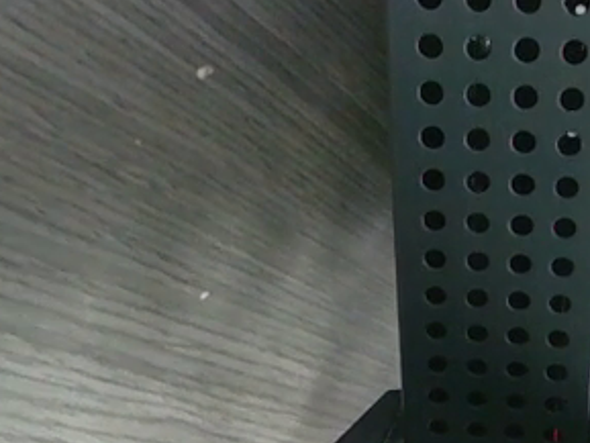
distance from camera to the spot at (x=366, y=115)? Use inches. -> 8.4in.
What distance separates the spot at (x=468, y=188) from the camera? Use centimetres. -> 10.4cm.
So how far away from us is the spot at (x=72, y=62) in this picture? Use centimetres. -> 15.9cm.
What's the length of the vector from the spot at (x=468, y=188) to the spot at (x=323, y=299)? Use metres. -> 0.118m.
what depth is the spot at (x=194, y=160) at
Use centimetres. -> 18.1cm.
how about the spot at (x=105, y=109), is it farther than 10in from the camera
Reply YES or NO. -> NO.
